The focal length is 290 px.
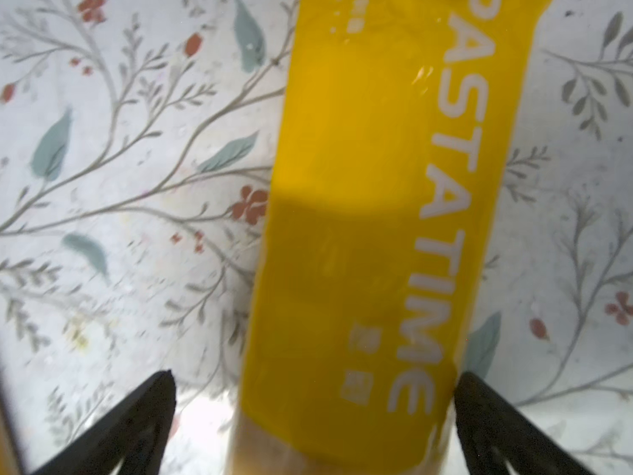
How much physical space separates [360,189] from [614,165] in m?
0.108

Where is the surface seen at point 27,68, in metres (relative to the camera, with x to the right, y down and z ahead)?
(-0.126, -0.069, 0.120)

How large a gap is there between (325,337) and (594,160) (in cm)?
12.4

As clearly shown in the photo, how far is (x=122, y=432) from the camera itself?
0.235 feet

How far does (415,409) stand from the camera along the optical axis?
89 millimetres

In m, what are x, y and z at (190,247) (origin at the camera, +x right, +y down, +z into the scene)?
(-0.053, 0.004, 0.120)

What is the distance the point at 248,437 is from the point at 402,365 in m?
0.054

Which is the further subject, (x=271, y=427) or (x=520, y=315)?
(x=520, y=315)

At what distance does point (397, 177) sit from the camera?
87 millimetres

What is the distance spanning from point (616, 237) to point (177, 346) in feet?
0.598

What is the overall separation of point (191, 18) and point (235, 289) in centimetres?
10.9

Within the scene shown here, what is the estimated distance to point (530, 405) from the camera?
0.117 meters

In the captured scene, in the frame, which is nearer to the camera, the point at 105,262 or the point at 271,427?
the point at 271,427

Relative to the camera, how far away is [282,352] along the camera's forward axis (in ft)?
0.299

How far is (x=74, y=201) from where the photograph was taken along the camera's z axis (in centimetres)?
12.2

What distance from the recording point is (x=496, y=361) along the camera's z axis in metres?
0.117

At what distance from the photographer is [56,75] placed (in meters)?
0.120

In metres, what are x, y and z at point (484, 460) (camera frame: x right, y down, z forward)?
(0.047, 0.058, 0.083)

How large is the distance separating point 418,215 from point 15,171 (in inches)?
6.60

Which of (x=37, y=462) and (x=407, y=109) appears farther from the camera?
(x=37, y=462)

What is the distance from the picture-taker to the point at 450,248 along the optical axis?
90 mm
